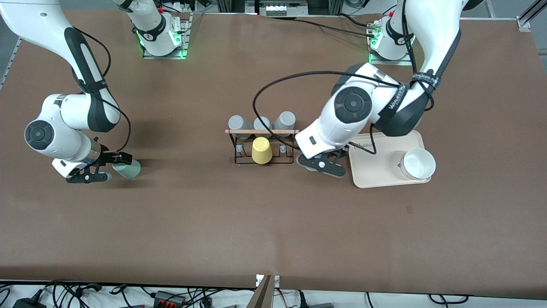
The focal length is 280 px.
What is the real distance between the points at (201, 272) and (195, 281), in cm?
3.5
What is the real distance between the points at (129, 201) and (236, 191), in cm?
40.9
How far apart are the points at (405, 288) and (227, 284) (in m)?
0.612
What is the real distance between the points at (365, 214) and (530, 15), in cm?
124.6
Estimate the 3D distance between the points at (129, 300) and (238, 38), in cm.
113.9
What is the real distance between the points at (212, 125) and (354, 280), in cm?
79.8
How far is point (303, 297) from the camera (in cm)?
94.5
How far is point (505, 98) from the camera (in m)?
1.201
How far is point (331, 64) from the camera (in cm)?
125.4
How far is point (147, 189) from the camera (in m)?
1.074
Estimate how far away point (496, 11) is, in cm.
240.0
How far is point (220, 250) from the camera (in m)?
1.001
